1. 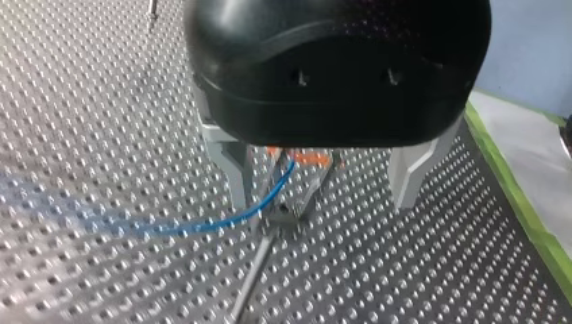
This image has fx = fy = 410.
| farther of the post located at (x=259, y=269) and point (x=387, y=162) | Point (x=387, y=162). |
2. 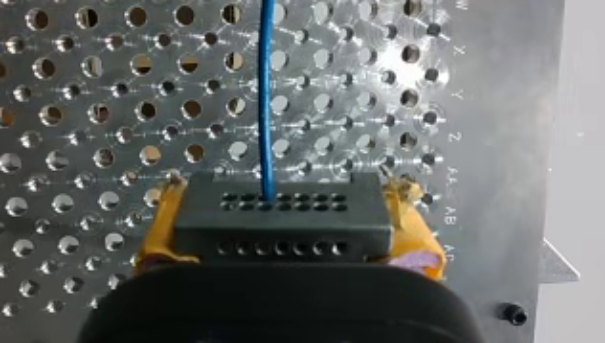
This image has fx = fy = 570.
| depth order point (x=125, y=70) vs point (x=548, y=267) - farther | Point (x=548, y=267). |
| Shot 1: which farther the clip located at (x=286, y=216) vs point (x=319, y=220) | Point (x=319, y=220). |
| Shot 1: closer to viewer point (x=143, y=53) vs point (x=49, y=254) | Point (x=49, y=254). |
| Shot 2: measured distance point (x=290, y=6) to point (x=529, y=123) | 0.13 m. |
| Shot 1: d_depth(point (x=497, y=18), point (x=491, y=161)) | 0.20 m. |
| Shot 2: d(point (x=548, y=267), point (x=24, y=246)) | 0.28 m. |
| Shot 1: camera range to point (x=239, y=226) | 0.38 m. |
